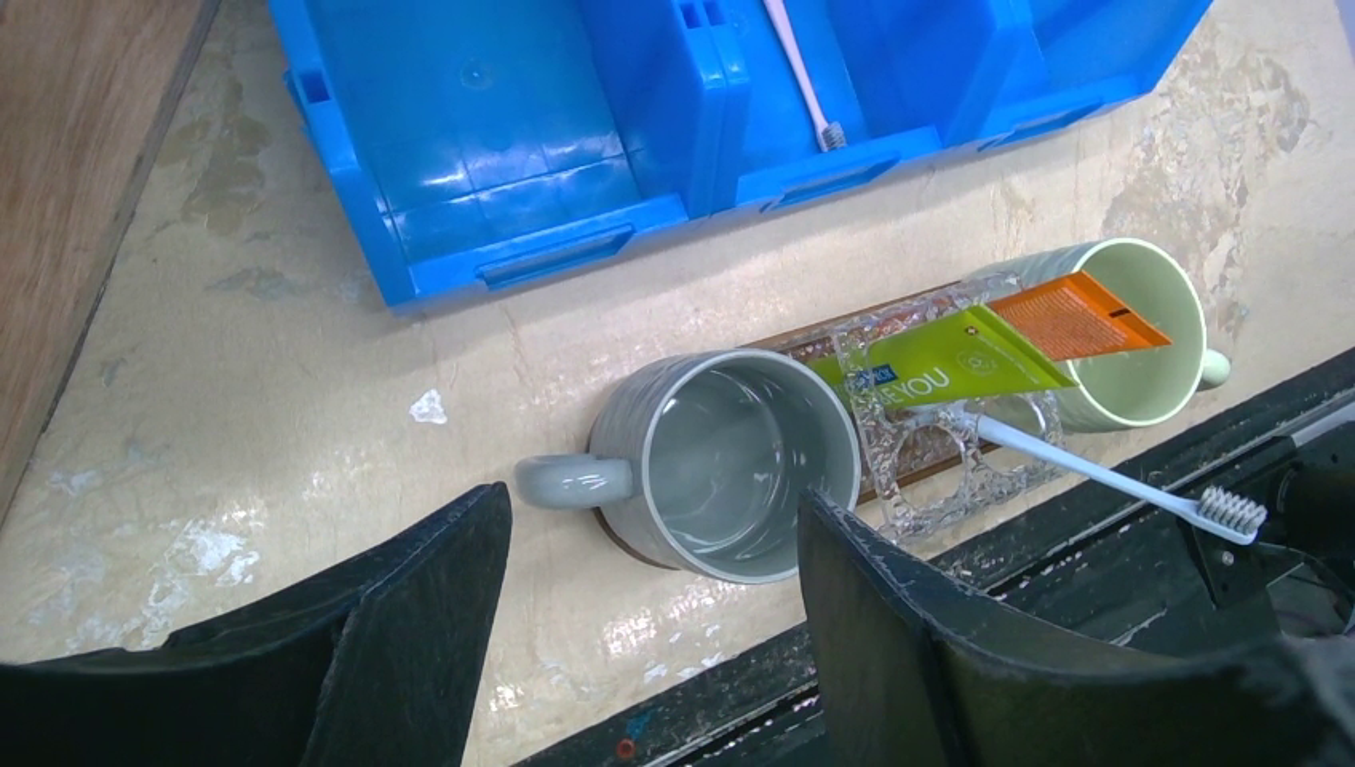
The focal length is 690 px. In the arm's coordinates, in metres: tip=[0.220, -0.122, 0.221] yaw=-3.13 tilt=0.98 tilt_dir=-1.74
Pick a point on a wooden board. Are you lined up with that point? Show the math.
Wooden board: at (96, 55)
Where the gripper would land if lowered vertically: (583, 486)
Offset right in the image ≈ -0.205 m
Offset up in the image ≈ 0.182 m
Image right, in the arm's axes = (cos(yaw), sin(yaw)) = (cos(-3.13), sin(-3.13)) = (-1.000, -0.012)
Image up, in the arm's axes = (-sin(yaw), cos(yaw)) = (0.012, -1.000)
Move = offset right × image right + offset up × image up = -0.205 × (-1.000, -0.012) + 0.182 × (0.012, -1.000) = (0.207, -0.180) m
Target = tip + move = (0.220, -0.122) + (0.207, -0.180) = (0.427, -0.302) m
Length of the move = √(0.207² + (-0.180)²) = 0.274 m
Lined up (within 0.02 m)? 0.274 ≥ 0.02, so no
